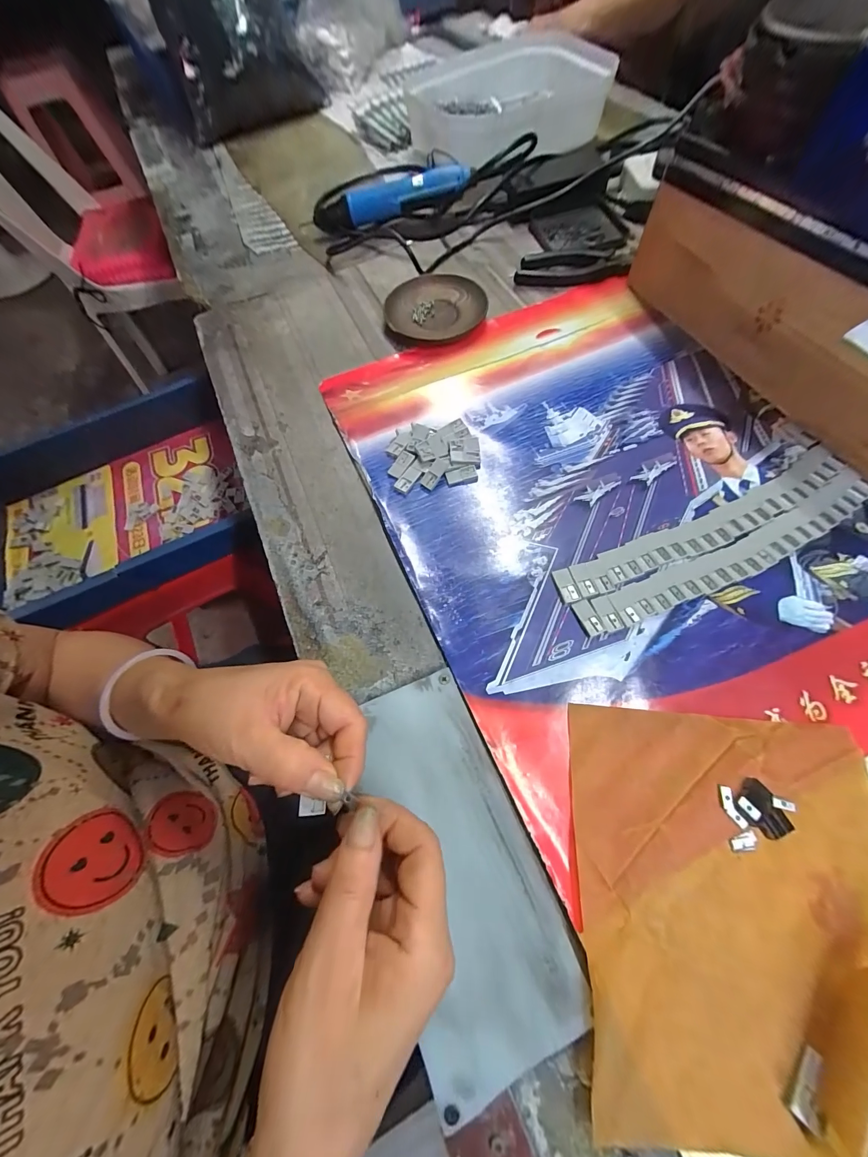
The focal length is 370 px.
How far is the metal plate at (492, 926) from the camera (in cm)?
22.2
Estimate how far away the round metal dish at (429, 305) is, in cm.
42.5
